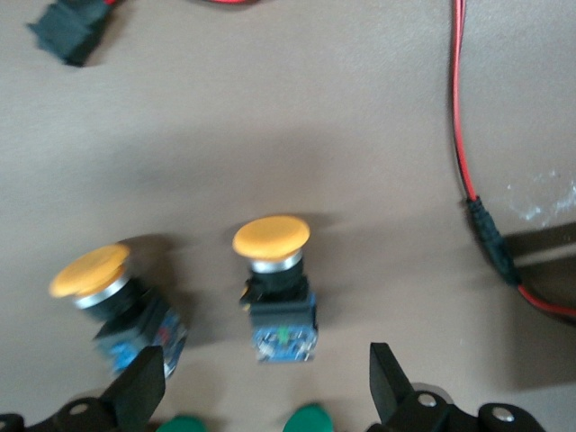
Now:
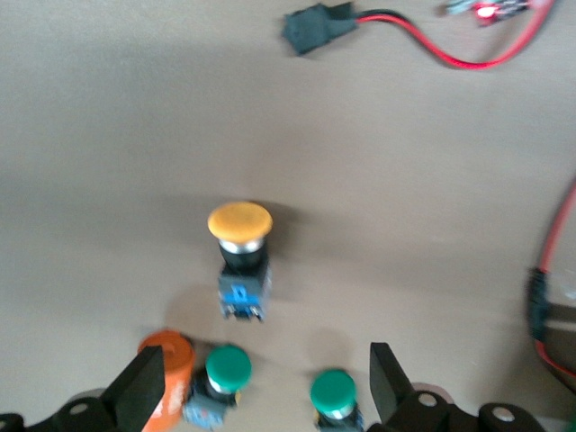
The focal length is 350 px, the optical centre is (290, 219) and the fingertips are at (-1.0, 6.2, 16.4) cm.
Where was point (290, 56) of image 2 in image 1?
[70, 68]
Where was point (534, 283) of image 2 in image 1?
[473, 218]
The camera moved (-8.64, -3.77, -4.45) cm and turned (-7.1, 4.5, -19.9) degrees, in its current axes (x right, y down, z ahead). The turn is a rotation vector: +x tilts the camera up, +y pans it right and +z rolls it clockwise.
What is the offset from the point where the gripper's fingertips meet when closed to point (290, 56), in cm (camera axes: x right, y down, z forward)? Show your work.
Same point in image 1: (70, 68)
Lens distortion: small
Corrected for the turn = (70, 68) rotated by (7.1, -4.5, 19.9) degrees = (93, -78)
Shift in x = 93 − 290 = -197 px
Pixels from centre = 93 − 290 = -197 px
Depth = (focal length × move right − pixels from centre × move ahead) ÷ shift = (350 × (-8.64) − (-197) × (-4.45)) ÷ (-197) = (-3024 − 876.65) ÷ (-197) = -3900.65 ÷ (-197) = 19.8 cm
Right of the camera = (x − centre x) × depth ÷ focal length = (290 − 290) × 19.8 ÷ 350 = 0.0 cm
Down from the camera = (y − centre y) × depth ÷ focal length = (56 − 219) × 19.8 ÷ 350 = -9.2 cm
Offset = (right, down, depth) − fingertips = (0.0, -9.2, 19.8) − (-1.0, 6.2, 16.4) = (1.0, -15.4, 3.4) cm
Would closing now pinch that exact spot? no
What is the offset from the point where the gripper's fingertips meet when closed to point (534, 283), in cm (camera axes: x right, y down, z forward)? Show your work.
Same point in image 1: (473, 218)
Lens distortion: small
Corrected for the turn = (473, 218) rotated by (7.1, -4.5, 19.9) degrees = (437, 232)
Shift in x = 437 − 534 = -97 px
Pixels from centre = 437 − 290 = 147 px
Depth = (focal length × move right − pixels from centre × move ahead) ÷ shift = (350 × (-8.64) − 147 × (-4.45)) ÷ (-97) = (-3024 − (-654.15)) ÷ (-97) = -2369.85 ÷ (-97) = 24.4 cm
Right of the camera ≈ 17.2 cm
Down from the camera ≈ 4.5 cm
Offset = (right, down, depth) − fingertips = (17.2, 4.5, 24.4) − (-1.0, 6.2, 16.4) = (18.2, -1.7, 8.0) cm
Would closing now pinch that exact spot? no
